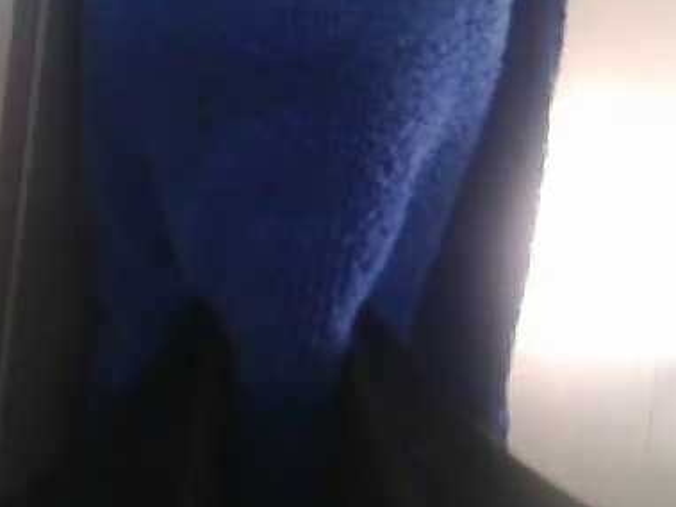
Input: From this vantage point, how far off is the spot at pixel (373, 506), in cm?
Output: 8.0 centimetres
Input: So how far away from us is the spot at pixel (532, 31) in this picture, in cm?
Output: 12.6 centimetres
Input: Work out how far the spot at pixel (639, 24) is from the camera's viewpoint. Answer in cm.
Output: 42.8 centimetres
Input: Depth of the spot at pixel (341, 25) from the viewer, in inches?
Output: 4.0 inches
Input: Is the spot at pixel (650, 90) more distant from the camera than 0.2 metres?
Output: yep
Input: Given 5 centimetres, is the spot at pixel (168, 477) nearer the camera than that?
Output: nope
